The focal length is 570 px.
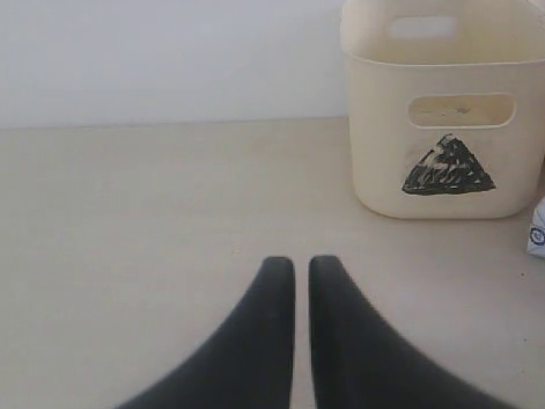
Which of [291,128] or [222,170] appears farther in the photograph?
[291,128]

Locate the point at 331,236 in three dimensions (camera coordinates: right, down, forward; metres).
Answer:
(0.048, 0.026, 0.465)

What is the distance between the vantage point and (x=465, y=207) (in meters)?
0.455

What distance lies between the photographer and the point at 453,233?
45.7 cm

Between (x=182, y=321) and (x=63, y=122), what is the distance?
39.6cm

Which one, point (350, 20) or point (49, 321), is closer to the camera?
point (49, 321)

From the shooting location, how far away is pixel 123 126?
67.7 centimetres

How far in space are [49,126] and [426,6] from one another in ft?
1.507

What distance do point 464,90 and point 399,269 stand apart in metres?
0.138

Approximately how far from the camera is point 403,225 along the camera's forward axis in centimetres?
47.3

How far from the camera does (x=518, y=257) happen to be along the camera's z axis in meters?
0.427

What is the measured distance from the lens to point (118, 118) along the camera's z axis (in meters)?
0.690

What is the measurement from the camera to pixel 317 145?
0.604m

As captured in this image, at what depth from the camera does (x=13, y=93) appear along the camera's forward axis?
0.680 m

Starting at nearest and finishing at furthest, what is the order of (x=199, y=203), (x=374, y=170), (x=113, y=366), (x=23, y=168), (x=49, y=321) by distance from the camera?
(x=113, y=366), (x=49, y=321), (x=374, y=170), (x=199, y=203), (x=23, y=168)

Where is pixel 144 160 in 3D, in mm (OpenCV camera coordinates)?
(-134, -46, 601)

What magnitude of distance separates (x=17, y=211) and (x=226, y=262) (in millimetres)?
214
